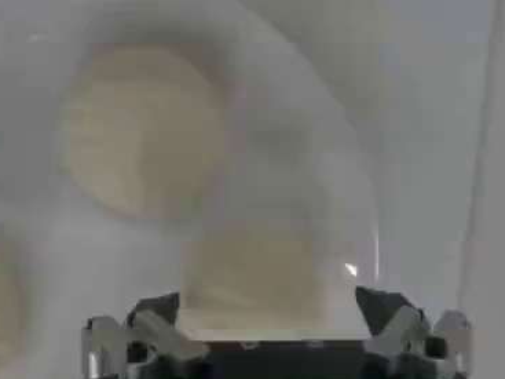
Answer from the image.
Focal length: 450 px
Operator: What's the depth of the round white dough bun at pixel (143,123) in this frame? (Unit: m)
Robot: roughly 0.225 m
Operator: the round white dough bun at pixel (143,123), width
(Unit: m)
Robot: roughly 0.079 m
